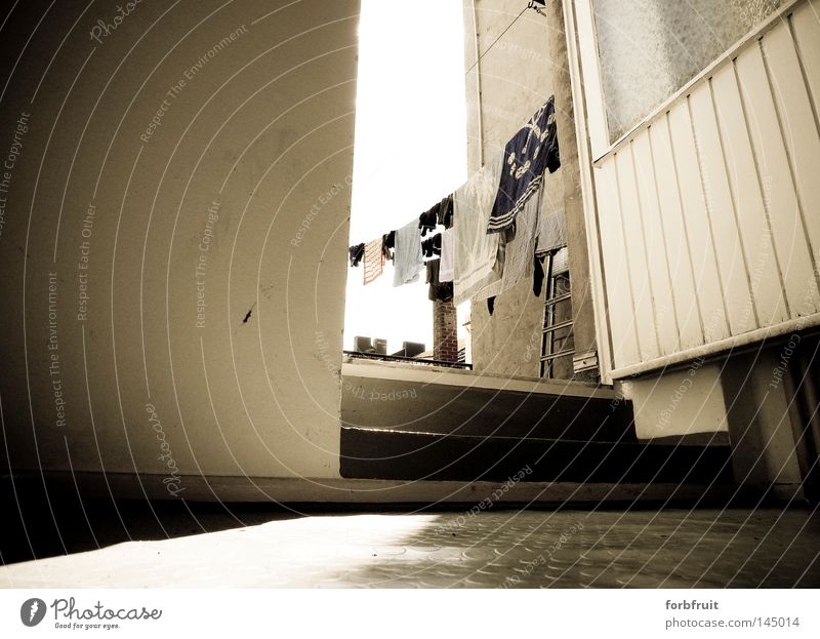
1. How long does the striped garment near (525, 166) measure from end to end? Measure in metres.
1.08 m
